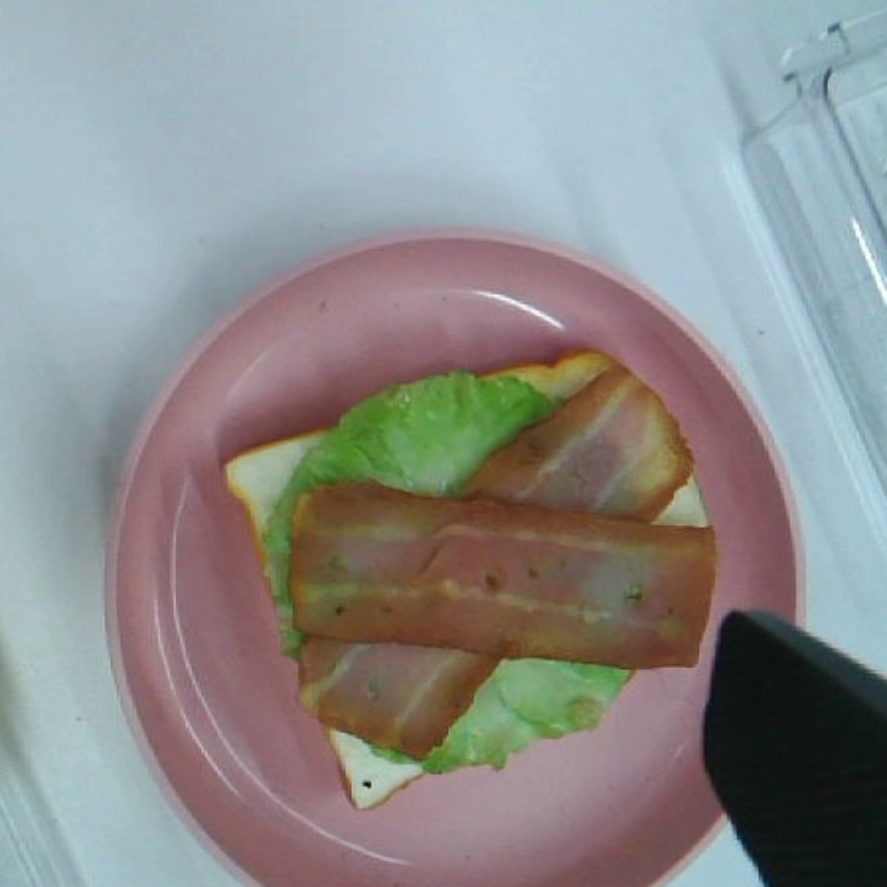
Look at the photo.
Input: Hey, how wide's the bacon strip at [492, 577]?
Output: 1.7 inches.
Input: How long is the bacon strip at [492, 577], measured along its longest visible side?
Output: 4.9 inches.
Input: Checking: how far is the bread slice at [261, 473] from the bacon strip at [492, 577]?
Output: 2.9 inches.
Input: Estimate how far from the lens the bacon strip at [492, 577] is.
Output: 11.1 inches.
